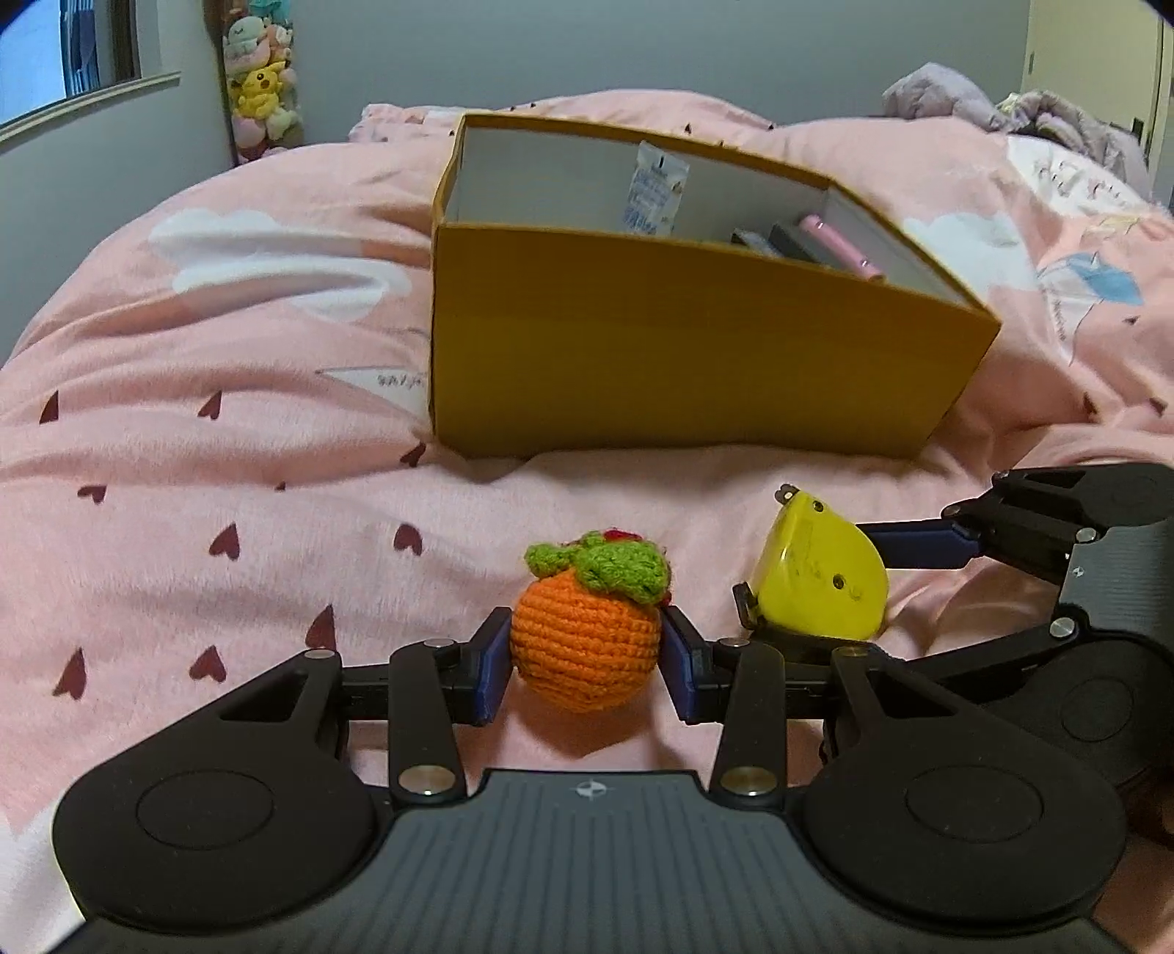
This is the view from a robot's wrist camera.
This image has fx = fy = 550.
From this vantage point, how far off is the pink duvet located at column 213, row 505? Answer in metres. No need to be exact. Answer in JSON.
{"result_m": 0.14}
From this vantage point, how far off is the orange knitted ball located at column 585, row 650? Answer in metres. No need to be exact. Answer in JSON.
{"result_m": 0.12}
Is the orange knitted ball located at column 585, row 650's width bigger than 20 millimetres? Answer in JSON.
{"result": true}
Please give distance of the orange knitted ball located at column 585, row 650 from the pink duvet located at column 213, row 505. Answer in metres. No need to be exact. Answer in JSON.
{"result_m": 0.12}
